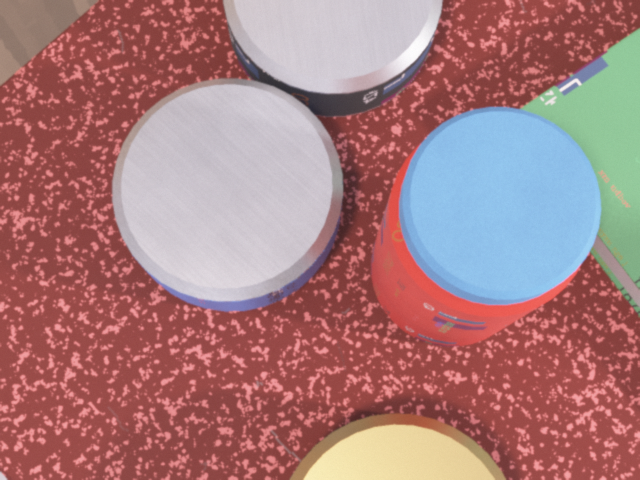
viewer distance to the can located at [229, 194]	35.2 centimeters
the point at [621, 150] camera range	37.4 centimeters
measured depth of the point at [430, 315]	31.3 centimeters
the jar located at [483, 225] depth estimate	27.0 centimeters
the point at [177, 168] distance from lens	35.4 centimeters
